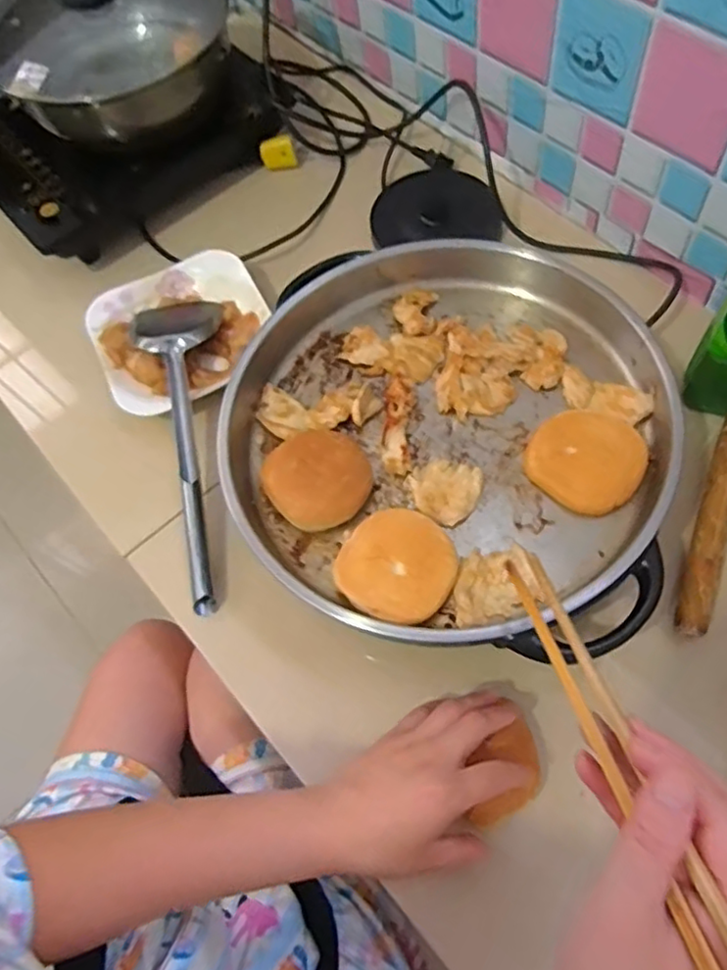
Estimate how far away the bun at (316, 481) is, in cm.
51.3
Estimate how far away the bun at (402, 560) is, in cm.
48.4
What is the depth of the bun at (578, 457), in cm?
51.1
